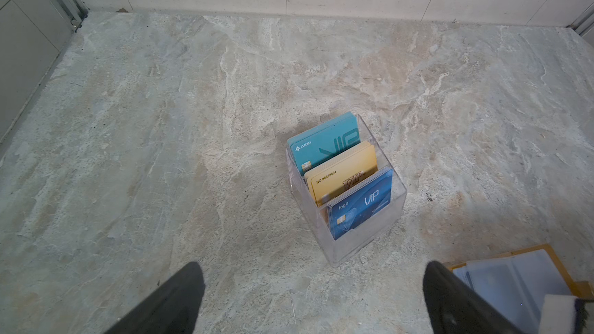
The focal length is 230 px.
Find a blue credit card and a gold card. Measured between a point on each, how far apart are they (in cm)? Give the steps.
Blue credit card: pixel (349, 211), depth ≈ 25.1 cm
Gold card: pixel (349, 167), depth ≈ 25.7 cm
Difference in the image plane ≈ 4.4 cm
Depth difference = 25.7 − 25.1 = 0.6 cm
Total distance = √(difference in the image plane² + depth difference²) = √(4.4² + 0.6²) = 4.4 cm
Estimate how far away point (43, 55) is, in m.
0.397
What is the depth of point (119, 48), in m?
0.386
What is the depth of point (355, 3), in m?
0.524
